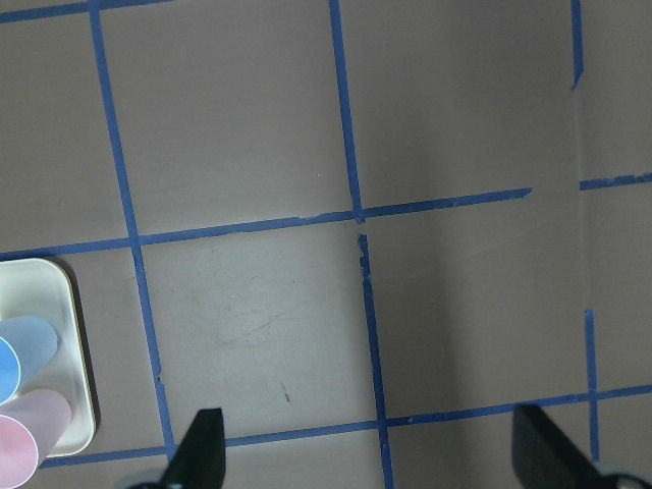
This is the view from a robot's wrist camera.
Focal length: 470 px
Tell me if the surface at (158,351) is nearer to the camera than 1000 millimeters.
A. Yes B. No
A. Yes
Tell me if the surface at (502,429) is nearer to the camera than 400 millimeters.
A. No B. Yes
A. No
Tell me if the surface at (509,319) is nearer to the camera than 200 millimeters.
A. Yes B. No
B. No
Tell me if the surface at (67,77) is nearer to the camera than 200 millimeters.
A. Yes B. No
B. No
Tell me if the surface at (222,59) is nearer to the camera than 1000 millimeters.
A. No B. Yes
B. Yes
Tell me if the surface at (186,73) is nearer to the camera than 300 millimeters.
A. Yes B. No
B. No
